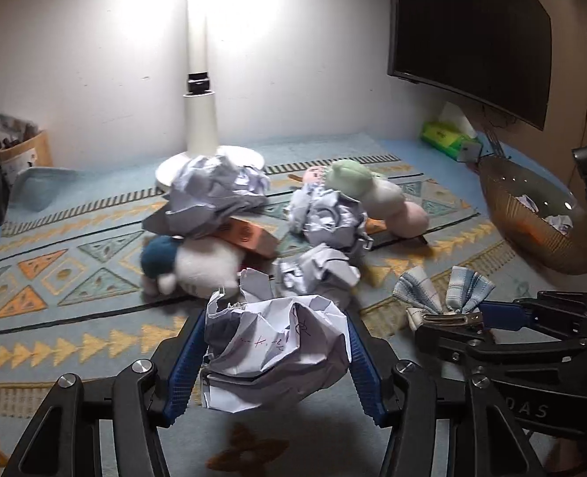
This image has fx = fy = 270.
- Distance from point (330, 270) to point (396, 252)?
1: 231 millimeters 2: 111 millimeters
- 2
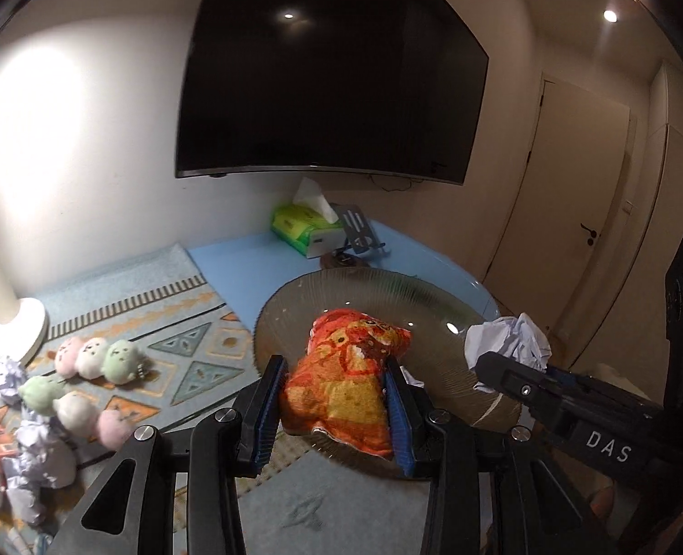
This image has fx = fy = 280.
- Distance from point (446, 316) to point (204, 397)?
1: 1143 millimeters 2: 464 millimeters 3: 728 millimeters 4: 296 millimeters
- 4
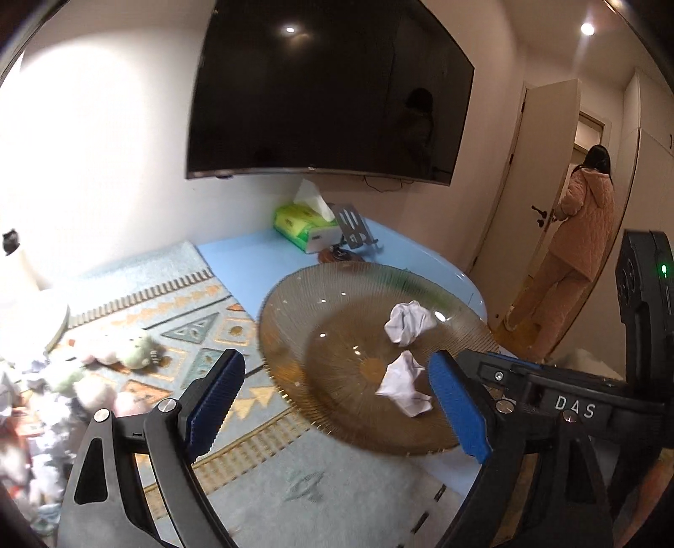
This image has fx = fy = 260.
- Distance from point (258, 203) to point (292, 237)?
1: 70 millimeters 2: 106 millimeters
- 2
